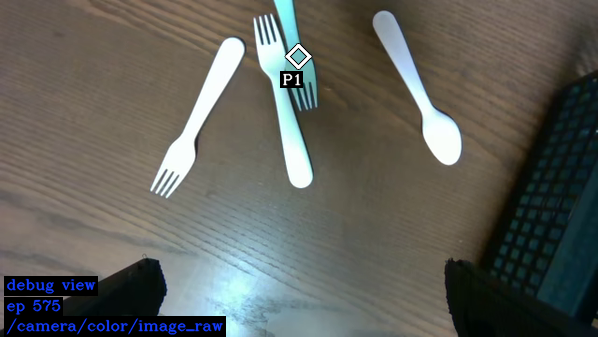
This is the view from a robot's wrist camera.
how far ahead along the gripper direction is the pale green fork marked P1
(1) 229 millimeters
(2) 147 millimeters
(1)
